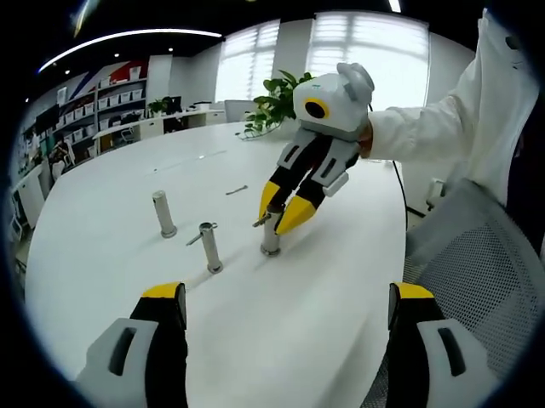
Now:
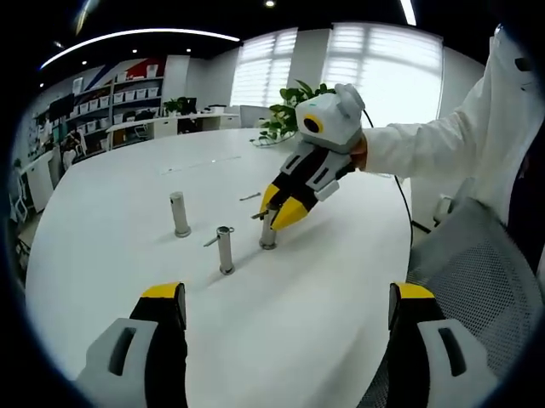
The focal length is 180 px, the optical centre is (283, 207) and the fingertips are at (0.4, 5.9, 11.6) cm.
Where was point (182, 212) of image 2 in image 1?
[165, 211]
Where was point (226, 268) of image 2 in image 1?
[214, 266]
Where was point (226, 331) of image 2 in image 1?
[219, 333]
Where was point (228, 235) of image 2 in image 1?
[211, 232]
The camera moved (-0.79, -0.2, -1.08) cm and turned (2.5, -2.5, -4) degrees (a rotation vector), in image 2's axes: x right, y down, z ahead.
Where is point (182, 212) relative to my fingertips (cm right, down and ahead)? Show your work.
In image 1: (165, 211)
Lens distortion: too large to triangulate
Depth by eye ≈ 22.2 cm
Right of the camera ≈ -14.1 cm
Down from the camera ≈ 0.7 cm
From the fingertips = (right, down, depth) - fingertips = (-14.1, 0.7, 22.2) - (0.4, 5.9, 11.6) = (-14.5, -5.2, 10.6) cm
Is that point where the fingertips would close? no
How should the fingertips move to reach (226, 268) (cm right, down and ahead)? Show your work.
In image 1: (214, 266)
Lens distortion: small
Corrected for the turn = (214, 266) rotated by (-2.5, 2.5, 4) degrees = (218, 269)
Shift in x = 218 - 226 = -8 px, too small to triangulate
Depth by eye ≈ 19.7 cm
Right of the camera ≈ -6.7 cm
Down from the camera ≈ 7.2 cm
From the fingertips = (right, down, depth) - fingertips = (-6.7, 7.2, 19.7) - (0.4, 5.9, 11.6) = (-7.1, 1.3, 8.1) cm
Is that point where the fingertips would close? no
